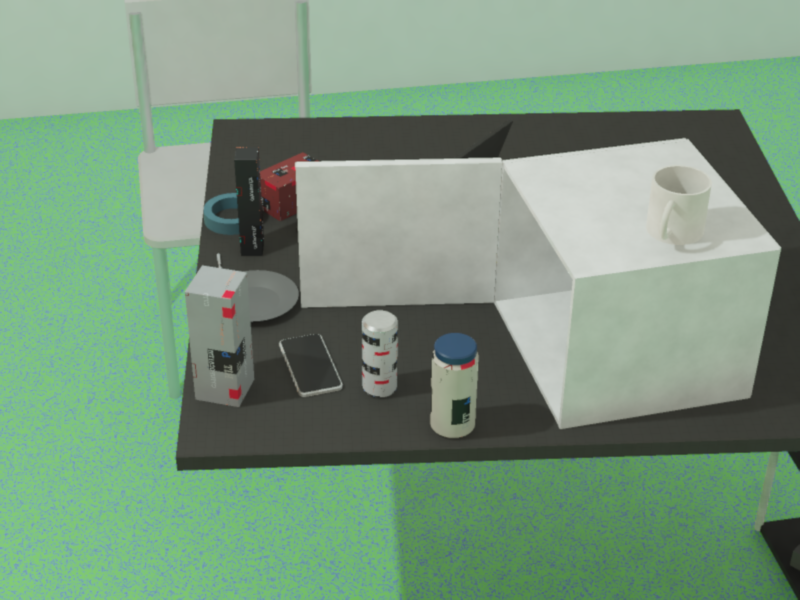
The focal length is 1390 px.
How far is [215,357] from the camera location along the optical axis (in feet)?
6.79

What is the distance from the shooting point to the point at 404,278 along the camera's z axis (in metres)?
2.30

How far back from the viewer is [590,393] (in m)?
2.06

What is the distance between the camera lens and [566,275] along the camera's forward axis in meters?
2.34

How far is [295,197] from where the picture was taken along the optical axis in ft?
8.35

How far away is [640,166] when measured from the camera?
2173mm

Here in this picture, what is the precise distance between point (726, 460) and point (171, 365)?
1.30m

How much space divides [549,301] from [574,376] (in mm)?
326

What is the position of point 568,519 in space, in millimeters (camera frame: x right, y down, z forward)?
(365, 475, 3006)

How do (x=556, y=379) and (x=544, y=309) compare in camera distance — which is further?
(x=544, y=309)

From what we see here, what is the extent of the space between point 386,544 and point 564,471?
461mm

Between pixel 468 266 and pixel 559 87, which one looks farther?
pixel 559 87

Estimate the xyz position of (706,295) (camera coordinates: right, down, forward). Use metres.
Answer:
(0.442, -0.006, 2.000)

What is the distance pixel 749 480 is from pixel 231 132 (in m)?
1.38

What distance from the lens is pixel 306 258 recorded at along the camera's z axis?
2266 mm

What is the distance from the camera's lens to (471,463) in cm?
314.9

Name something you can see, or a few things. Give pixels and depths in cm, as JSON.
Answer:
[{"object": "box", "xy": [220, 335], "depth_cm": 204.1}, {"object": "can", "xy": [379, 353], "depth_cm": 208.1}]

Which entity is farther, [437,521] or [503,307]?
[437,521]
